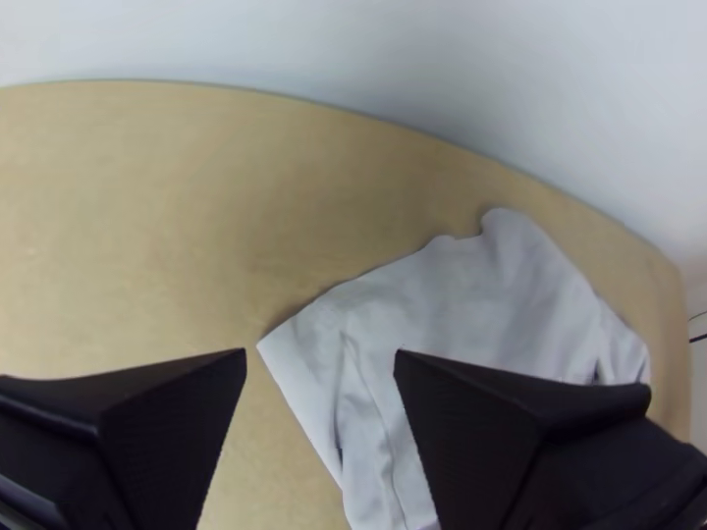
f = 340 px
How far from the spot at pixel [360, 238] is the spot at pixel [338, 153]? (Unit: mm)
My estimate is 66 mm.

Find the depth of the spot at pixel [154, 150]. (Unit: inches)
That's 7.3 in.

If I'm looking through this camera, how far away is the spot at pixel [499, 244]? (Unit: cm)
I'd estimate 23.3 cm.

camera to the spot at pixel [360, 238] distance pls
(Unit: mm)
The spot at pixel [360, 238] sits about 218 mm away.

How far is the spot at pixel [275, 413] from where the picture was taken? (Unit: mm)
It's about 165 mm away.

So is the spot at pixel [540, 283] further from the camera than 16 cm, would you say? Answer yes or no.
yes

